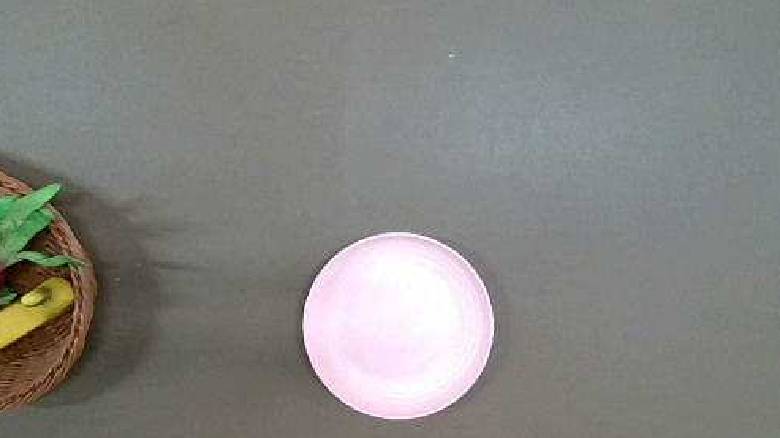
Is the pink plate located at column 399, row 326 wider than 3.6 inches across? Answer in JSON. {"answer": true}
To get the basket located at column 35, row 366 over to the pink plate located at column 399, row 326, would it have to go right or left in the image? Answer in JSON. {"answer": "right"}
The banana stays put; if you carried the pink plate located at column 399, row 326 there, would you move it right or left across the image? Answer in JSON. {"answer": "left"}
